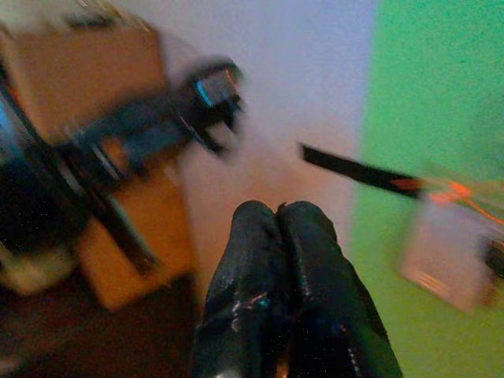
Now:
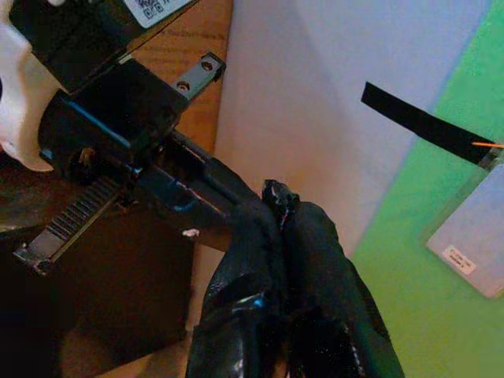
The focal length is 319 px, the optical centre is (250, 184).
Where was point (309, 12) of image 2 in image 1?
hidden
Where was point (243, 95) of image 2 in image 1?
[200, 173]
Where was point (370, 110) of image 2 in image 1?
[311, 166]
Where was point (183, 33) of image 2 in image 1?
hidden
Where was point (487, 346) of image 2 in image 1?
[480, 353]
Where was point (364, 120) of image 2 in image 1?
[309, 176]
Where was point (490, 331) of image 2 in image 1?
[476, 338]
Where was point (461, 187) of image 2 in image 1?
[406, 217]
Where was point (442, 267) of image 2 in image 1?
[417, 290]
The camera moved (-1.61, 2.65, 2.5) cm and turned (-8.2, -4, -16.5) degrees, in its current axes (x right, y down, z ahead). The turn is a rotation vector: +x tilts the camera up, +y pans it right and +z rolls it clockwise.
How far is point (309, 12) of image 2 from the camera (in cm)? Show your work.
In image 1: hidden, so can't triangulate
Depth by eye ≈ 33.7 cm
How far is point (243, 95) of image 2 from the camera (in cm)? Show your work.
In image 1: (200, 173)
Lens distortion: small
With the camera's turn undone = (200, 173) rotated by (8.2, 4, 16.5) degrees = (233, 117)
Parallax in y = 117 - 95 = 22 px
Pixels from centre = 117 - 184 = -67 px
Depth = (focal length * move down - pixels from centre * move ahead) / parallax = (319 * 2.65 - (-67) * 2.5) / 22 = (845.35 - (-167.5)) / 22 = 1012.85 / 22 = 46.0 cm
